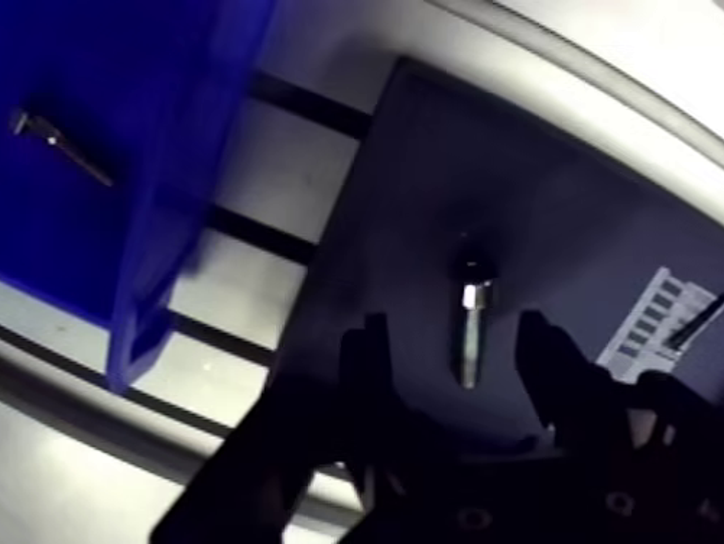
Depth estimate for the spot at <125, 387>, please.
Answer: Approximately 142 mm
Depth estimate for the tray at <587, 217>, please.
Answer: Approximately 176 mm
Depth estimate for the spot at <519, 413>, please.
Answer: Approximately 215 mm
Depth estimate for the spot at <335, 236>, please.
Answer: Approximately 165 mm
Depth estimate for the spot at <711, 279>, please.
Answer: Approximately 183 mm
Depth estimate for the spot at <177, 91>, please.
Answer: Approximately 100 mm
